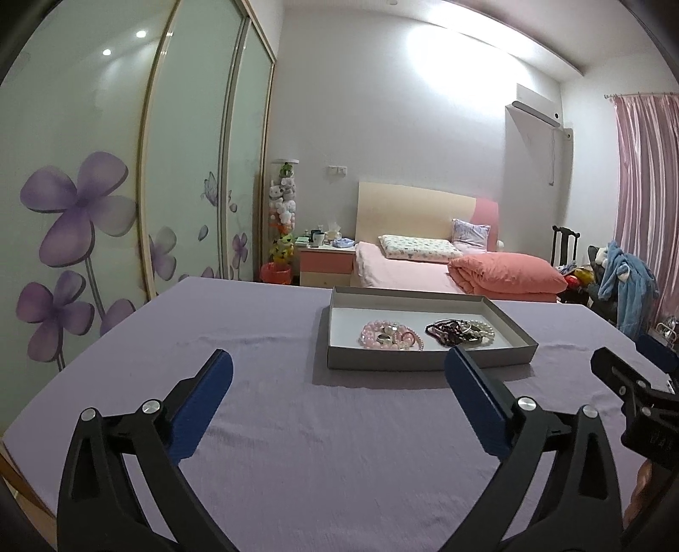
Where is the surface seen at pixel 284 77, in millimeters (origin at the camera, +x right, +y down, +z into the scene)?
(-511, -1877, 1916)

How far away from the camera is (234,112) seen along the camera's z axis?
4.443 ft

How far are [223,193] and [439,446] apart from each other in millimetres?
1611

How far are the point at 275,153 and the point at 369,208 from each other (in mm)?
999

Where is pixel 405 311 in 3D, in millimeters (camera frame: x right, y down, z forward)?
(126, 66, 482)

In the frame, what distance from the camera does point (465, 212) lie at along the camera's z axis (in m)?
2.26

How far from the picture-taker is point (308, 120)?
2.07m

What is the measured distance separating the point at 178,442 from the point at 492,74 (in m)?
3.35

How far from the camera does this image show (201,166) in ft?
3.78

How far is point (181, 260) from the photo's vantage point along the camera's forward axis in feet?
3.54

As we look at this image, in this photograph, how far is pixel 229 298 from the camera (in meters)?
0.48

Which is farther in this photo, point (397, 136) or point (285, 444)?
point (397, 136)

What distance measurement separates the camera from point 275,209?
2123mm

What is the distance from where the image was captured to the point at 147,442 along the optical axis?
0.148ft

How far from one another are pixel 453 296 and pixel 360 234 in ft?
6.12

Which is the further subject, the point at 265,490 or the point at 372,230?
the point at 372,230

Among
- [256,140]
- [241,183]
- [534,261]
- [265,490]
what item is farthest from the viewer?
[256,140]

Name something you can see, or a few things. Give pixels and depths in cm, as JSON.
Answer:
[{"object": "pink bed", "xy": [467, 268], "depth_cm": 145.8}, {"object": "nightstand", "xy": [327, 266], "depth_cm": 212.3}, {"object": "shallow grey tray", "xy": [425, 361], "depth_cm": 30.5}, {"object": "purple tablecloth", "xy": [297, 425], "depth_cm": 22.2}]
